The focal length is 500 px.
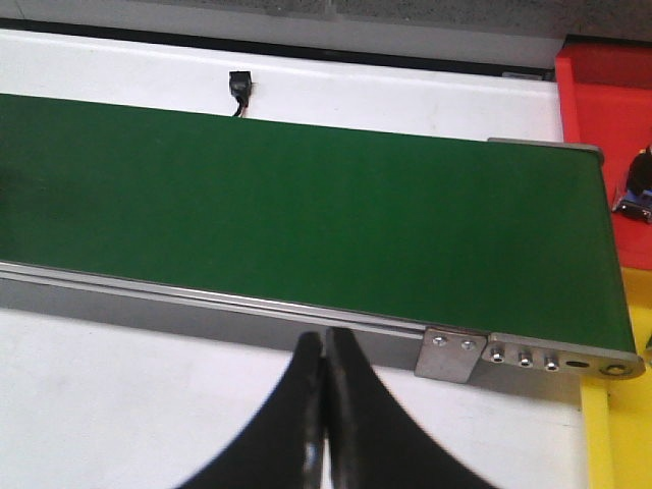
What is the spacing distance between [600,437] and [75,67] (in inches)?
22.38

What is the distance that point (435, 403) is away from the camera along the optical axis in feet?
1.053

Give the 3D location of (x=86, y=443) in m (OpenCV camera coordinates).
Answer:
(-0.147, 0.131, 0.315)

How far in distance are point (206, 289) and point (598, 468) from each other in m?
0.234

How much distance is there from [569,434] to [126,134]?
0.361 metres

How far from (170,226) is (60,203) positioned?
8.1 cm

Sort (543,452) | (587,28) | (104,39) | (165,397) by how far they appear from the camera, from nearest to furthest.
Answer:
1. (543,452)
2. (165,397)
3. (587,28)
4. (104,39)

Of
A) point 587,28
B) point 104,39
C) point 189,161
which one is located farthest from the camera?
point 104,39

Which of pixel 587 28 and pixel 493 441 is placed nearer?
pixel 493 441

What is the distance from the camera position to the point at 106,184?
34.7 cm

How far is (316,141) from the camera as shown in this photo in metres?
0.364

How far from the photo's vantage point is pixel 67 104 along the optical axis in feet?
1.308

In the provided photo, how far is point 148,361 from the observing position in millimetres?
345

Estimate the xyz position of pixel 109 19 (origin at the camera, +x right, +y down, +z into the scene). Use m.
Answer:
(-0.235, -0.234, 0.558)

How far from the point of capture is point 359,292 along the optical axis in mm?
291

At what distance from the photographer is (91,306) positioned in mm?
356

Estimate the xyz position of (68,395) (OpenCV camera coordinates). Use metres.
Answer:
(-0.167, 0.107, 0.334)

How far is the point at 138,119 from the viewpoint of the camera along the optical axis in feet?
1.260

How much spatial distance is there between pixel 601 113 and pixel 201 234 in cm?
38.6

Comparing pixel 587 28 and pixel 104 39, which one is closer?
pixel 587 28

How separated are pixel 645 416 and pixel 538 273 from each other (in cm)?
11.7

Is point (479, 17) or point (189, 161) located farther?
point (479, 17)

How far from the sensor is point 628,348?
0.265 m
